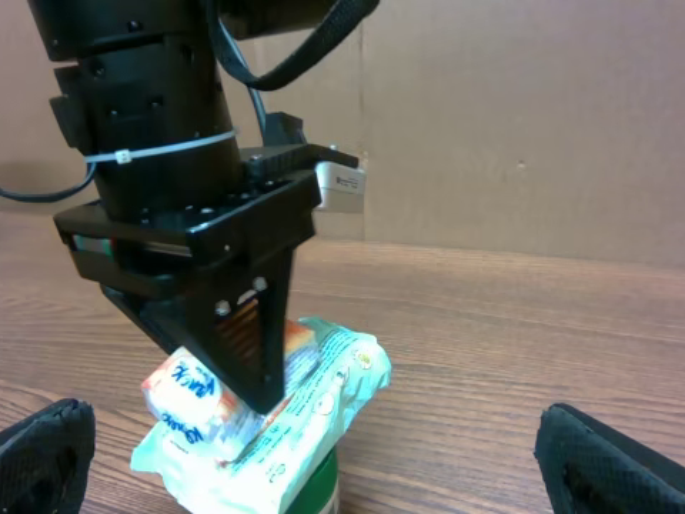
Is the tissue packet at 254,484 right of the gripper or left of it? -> left
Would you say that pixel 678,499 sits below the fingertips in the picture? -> yes
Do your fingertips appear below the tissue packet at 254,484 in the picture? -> no
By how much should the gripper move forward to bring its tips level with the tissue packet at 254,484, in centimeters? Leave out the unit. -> 5.3
